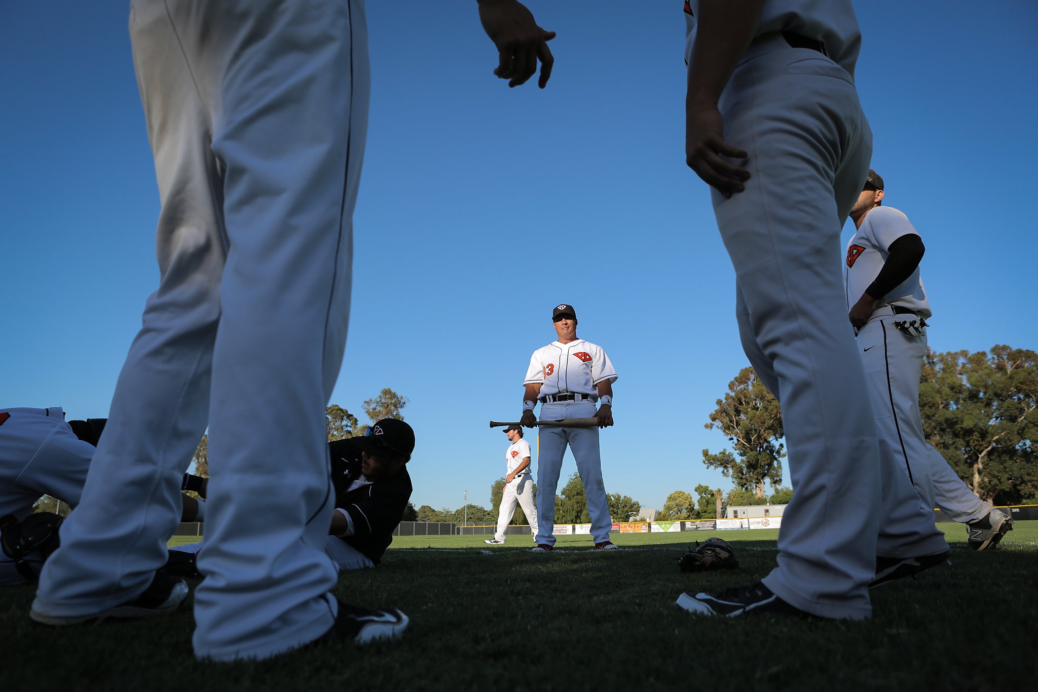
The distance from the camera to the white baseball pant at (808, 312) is 1.43 m.
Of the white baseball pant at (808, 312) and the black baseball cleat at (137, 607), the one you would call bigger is the white baseball pant.
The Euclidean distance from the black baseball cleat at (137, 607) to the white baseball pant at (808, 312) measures 1.40 m.
